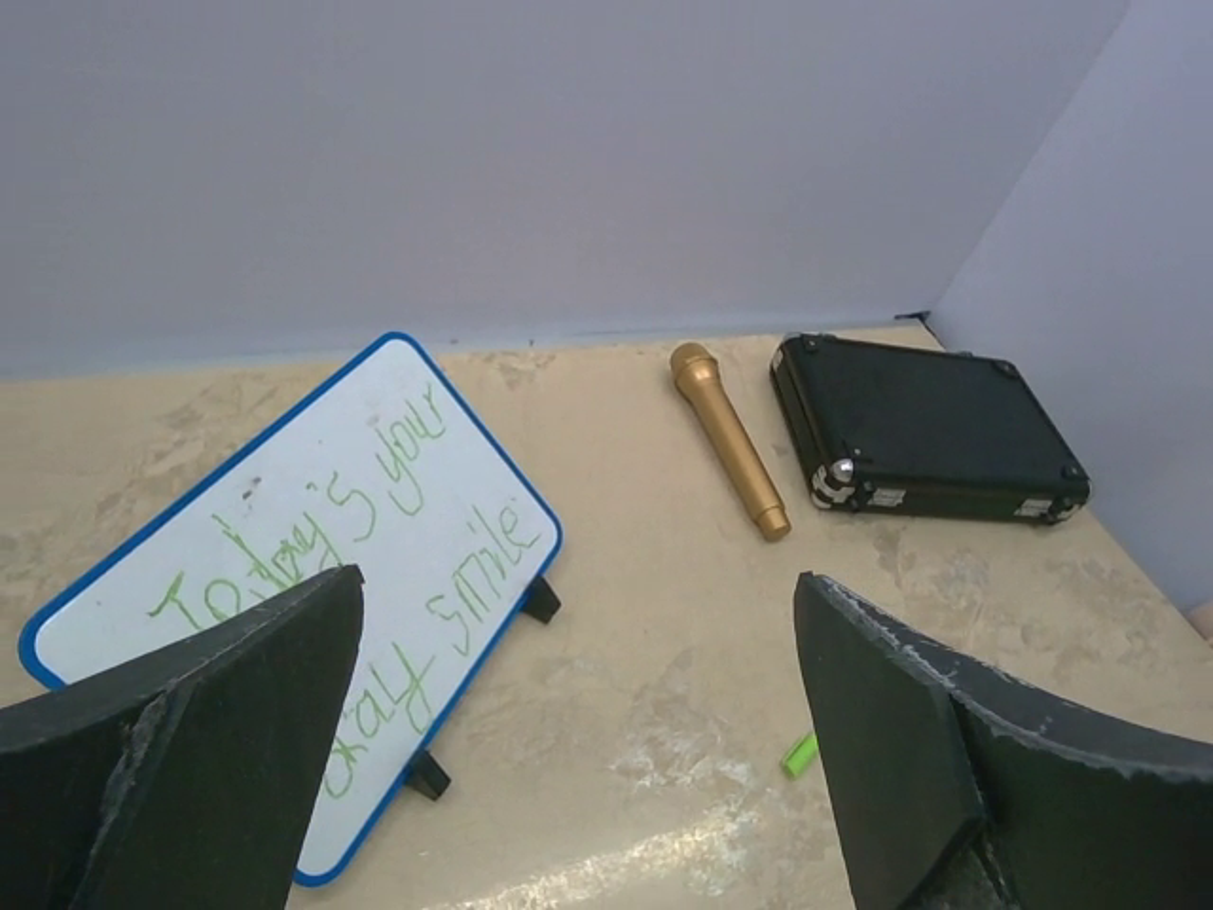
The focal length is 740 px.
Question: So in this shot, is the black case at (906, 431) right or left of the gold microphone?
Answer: Right

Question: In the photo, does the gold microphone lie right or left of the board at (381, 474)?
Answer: Right

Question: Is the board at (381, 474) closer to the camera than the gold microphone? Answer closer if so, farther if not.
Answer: Closer

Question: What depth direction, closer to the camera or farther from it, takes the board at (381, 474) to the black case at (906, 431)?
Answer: Farther

